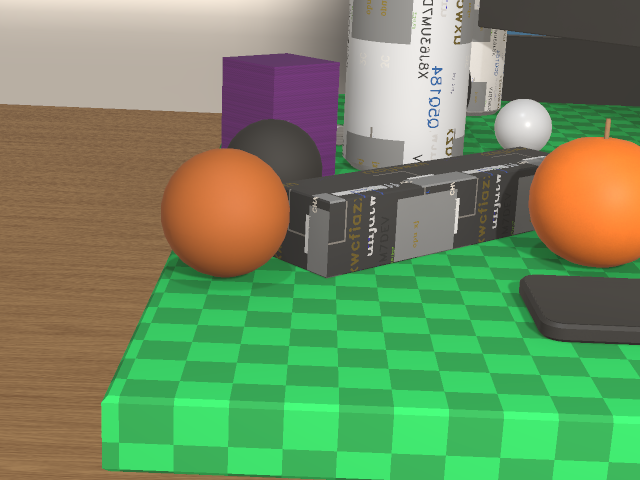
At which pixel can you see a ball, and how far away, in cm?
[523, 125], 81.1 cm

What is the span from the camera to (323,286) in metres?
0.519

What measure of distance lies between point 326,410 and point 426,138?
0.375 meters

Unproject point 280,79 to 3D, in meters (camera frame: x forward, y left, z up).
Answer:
(0.682, 0.024, 0.100)

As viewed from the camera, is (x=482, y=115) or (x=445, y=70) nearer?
(x=445, y=70)

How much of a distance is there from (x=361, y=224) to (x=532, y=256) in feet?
0.339

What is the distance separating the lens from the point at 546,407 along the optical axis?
1.306ft

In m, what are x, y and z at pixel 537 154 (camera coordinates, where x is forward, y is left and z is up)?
(0.649, -0.128, 0.050)

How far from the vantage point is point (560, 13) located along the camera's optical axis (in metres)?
0.871

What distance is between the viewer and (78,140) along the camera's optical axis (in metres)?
4.343

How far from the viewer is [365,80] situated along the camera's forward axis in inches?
29.02

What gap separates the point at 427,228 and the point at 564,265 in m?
0.073

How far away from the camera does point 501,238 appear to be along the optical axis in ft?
2.006

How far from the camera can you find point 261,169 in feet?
1.663

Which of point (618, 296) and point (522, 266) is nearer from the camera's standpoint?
point (618, 296)

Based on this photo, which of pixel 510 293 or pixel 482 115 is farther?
pixel 482 115

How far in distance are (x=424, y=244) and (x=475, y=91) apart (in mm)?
451

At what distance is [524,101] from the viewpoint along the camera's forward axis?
820 mm
